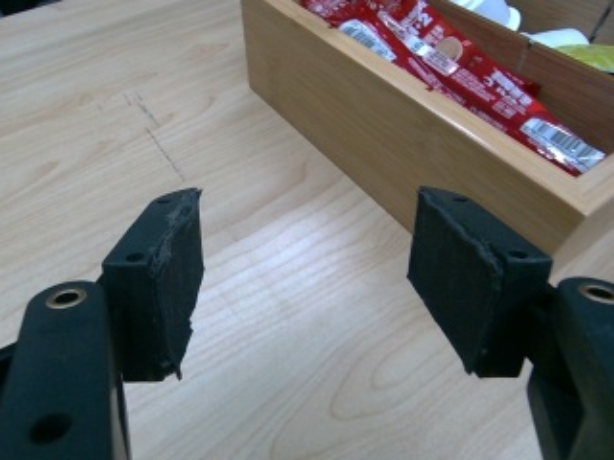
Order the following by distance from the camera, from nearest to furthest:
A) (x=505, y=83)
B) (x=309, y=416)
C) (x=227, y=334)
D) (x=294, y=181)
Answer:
(x=309, y=416) → (x=227, y=334) → (x=505, y=83) → (x=294, y=181)

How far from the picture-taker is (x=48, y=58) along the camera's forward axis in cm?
33.6

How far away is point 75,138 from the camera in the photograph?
27.4 centimetres

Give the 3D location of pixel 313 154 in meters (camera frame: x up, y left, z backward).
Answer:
(0.048, -0.004, -0.265)

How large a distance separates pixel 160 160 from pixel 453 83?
0.176m

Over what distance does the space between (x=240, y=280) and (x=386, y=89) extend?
114 millimetres

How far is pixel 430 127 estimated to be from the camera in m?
0.179

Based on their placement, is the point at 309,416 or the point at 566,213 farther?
the point at 309,416

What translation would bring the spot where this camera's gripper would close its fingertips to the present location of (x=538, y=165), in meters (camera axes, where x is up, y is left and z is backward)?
(0.019, -0.085, -0.047)

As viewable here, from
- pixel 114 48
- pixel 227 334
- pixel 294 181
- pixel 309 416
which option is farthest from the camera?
pixel 114 48

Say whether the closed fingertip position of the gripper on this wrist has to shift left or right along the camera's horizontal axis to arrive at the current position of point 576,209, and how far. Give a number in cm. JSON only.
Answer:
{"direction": "right", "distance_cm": 9.1}

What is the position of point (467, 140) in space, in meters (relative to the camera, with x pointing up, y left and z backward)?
(0.035, -0.062, -0.167)

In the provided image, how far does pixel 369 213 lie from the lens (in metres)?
0.236

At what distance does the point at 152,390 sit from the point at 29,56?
0.322m

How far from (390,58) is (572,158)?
0.095 m

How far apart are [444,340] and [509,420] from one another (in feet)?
0.128

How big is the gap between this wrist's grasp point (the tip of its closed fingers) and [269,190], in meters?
0.141

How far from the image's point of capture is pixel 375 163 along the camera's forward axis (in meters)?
0.225

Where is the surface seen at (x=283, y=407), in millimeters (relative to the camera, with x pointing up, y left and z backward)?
(-74, 10, -172)

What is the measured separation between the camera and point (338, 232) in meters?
0.227

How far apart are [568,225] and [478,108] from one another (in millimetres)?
83

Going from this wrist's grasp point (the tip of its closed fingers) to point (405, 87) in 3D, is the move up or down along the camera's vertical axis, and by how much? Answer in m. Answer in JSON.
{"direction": "up", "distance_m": 0.058}

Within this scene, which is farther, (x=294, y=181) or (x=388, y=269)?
(x=294, y=181)

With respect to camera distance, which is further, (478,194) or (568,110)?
(568,110)

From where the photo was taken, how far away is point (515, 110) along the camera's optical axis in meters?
0.202

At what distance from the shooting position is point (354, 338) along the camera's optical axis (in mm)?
191

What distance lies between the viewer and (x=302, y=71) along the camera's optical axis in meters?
0.242
